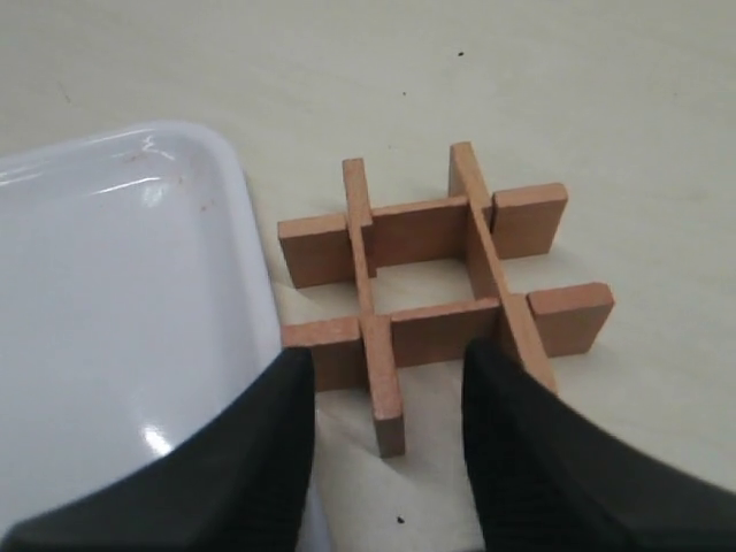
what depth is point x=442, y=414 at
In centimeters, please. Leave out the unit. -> 13.9
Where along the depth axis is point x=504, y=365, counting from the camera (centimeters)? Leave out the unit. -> 10.3
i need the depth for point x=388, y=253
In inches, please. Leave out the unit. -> 6.3
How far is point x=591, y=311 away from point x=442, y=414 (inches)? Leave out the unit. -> 1.7
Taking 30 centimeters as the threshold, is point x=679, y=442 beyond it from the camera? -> no
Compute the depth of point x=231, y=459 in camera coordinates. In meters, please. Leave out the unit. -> 0.073
